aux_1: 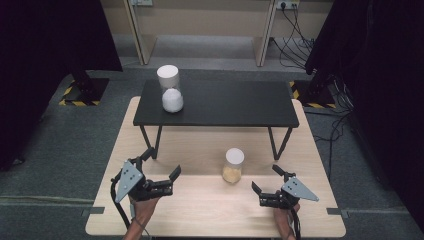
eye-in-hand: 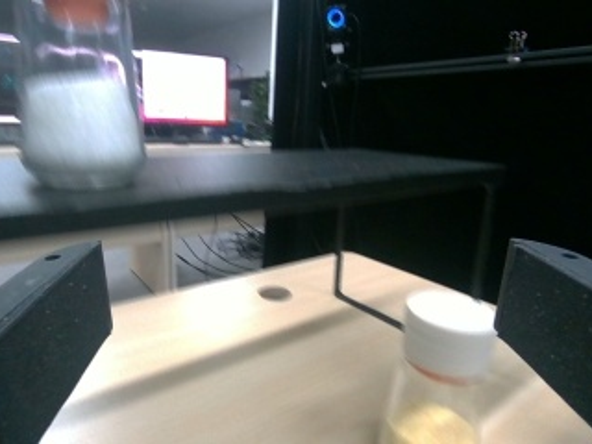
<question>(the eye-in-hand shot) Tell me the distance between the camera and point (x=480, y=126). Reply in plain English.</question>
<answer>Point (x=480, y=126) is at a depth of 124.8 cm.</answer>
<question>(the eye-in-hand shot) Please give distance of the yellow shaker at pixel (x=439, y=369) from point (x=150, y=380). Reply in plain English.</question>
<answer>The real-world distance between the yellow shaker at pixel (x=439, y=369) and point (x=150, y=380) is approximately 25.8 cm.</answer>
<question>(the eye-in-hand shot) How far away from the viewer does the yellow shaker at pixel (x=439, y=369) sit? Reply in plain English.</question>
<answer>The distance between the lens and the yellow shaker at pixel (x=439, y=369) is 23.6 cm.</answer>
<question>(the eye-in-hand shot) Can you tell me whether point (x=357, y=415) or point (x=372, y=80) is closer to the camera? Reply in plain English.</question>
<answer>Measured from the camera, the closer of point (x=357, y=415) and point (x=372, y=80) is point (x=357, y=415).</answer>
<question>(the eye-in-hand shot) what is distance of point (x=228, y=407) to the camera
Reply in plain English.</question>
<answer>The photo places point (x=228, y=407) at a depth of 33.8 cm.</answer>
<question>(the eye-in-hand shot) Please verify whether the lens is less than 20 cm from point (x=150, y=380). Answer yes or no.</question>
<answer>No</answer>
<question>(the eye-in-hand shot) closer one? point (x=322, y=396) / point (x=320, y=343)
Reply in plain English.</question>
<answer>For point (x=322, y=396) versus point (x=320, y=343), closer to the camera is point (x=322, y=396).</answer>
